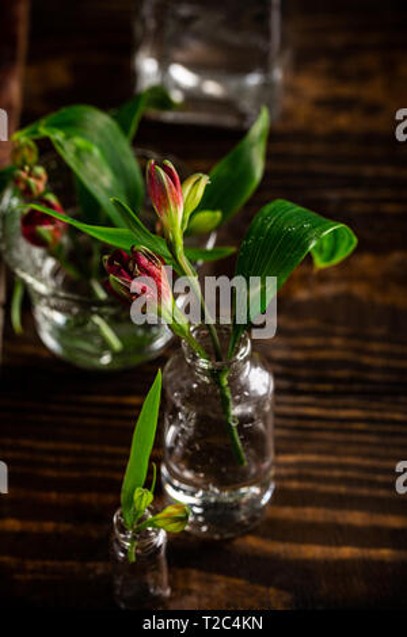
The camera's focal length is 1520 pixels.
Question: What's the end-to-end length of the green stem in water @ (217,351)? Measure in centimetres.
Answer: Approx. 10.5 centimetres

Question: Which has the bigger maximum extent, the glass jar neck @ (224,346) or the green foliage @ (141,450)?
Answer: The green foliage

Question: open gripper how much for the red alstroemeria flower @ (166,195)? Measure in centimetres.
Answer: Approx. 1.3 centimetres

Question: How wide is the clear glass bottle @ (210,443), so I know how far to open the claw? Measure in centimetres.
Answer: Approx. 5.4 centimetres

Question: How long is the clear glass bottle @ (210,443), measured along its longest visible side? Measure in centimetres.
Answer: Approx. 10.5 centimetres

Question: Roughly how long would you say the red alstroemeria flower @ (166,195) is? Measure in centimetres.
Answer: Approx. 3.3 centimetres

